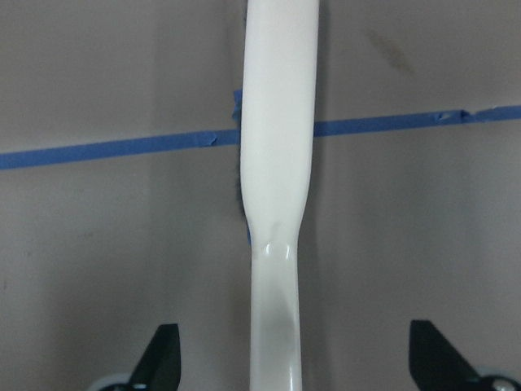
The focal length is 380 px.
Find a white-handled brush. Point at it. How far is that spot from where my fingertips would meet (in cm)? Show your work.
Where the fingertips would meet: at (291, 332), depth ≈ 16.0 cm
White-handled brush: at (281, 26), depth ≈ 19.8 cm
Ahead = object depth − fingertip depth = 19.8 − 16.0 = 3.8 cm
Right of the fingertips ≈ -0.3 cm
Down from the fingertips ≈ -14.7 cm
Distance = √(ahead² + right² + down²) = √(3.8² + (-0.3)² + (-14.7)²) = 15.2 cm
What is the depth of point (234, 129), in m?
0.247
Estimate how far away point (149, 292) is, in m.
0.237
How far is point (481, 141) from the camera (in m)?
0.264
